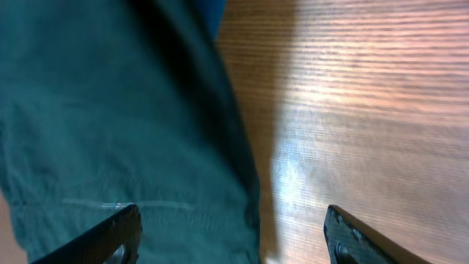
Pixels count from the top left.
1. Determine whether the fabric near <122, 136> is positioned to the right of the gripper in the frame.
no
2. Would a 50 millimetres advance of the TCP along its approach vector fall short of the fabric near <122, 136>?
yes
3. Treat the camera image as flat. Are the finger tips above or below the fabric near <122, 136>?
below
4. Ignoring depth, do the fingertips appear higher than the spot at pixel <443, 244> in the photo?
yes
